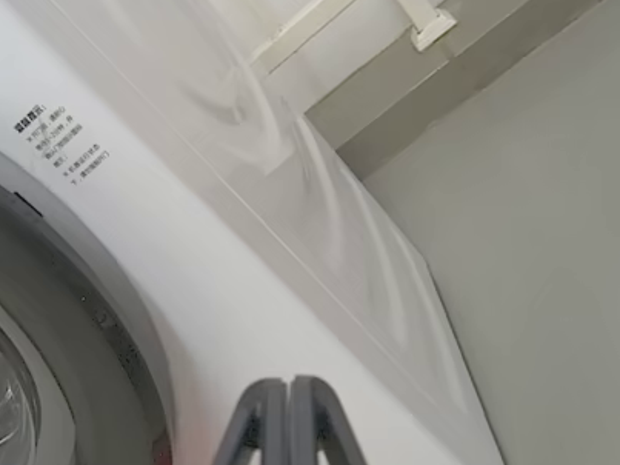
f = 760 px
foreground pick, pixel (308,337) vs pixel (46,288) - Pixel (46,288).
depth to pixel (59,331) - 44.0 cm.
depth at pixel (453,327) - 89.1 cm.
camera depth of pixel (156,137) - 45.2 cm.
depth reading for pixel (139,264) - 46.7 cm.
